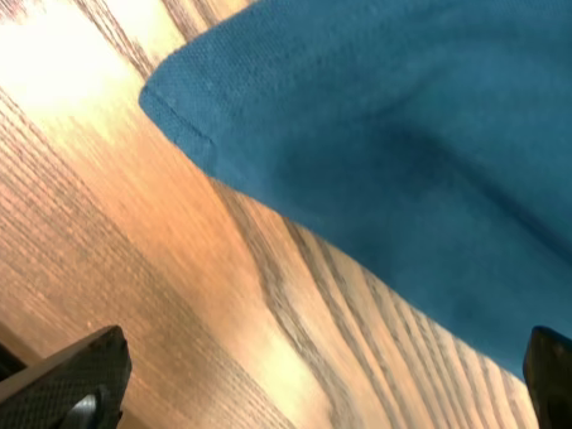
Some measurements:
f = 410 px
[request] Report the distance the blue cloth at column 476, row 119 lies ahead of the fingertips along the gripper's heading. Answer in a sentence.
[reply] The axial distance from the jaws to the blue cloth at column 476, row 119 is 5.8 centimetres.
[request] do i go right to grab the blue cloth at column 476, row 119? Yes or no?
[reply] Yes
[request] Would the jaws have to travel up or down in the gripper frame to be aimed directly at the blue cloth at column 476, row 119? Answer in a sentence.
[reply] In the gripper's frame, pointing straight at the blue cloth at column 476, row 119 requires the gripper to move up.
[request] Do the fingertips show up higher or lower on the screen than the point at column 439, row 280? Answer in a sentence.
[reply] In the picture, the fingertips appear lower than the point at column 439, row 280.
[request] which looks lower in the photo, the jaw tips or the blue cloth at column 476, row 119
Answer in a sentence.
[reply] The jaw tips are lower in the photo.
